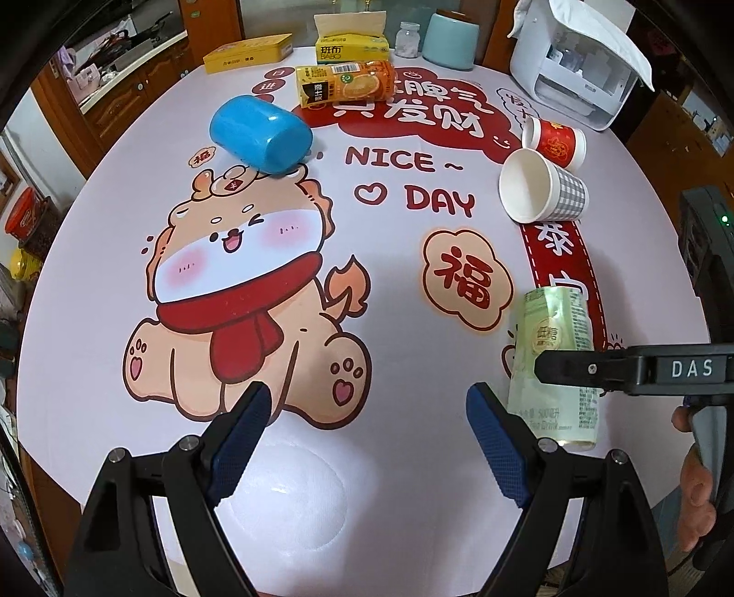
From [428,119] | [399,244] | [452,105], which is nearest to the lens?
[399,244]

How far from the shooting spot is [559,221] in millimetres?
250

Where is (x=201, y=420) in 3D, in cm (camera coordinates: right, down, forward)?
(-11.4, 7.6, 16.3)

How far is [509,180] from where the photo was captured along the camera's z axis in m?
0.235

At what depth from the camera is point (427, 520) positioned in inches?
5.83

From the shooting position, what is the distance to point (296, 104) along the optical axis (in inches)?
11.87

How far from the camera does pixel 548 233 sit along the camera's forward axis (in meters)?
0.241

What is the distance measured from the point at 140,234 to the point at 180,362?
15.5 centimetres

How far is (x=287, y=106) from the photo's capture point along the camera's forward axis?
0.980ft

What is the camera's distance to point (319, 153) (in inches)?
10.19

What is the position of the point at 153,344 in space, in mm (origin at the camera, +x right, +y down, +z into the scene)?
(-170, 27, 179)

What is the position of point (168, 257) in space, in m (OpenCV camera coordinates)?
(-0.178, -0.048, 0.207)

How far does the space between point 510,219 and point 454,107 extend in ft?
0.732

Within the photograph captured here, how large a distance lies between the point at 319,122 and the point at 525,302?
0.298 metres

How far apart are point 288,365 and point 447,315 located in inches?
4.63

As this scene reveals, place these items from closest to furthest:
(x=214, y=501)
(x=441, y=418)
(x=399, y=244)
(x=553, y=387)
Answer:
(x=214, y=501), (x=553, y=387), (x=441, y=418), (x=399, y=244)

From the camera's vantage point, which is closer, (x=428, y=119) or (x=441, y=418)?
(x=441, y=418)

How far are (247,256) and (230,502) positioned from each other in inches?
7.32

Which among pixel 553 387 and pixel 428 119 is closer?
pixel 553 387

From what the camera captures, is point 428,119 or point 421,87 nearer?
point 428,119

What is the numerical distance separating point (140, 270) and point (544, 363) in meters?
0.324

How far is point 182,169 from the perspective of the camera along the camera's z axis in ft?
0.819

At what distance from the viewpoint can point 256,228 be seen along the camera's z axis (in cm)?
22.0
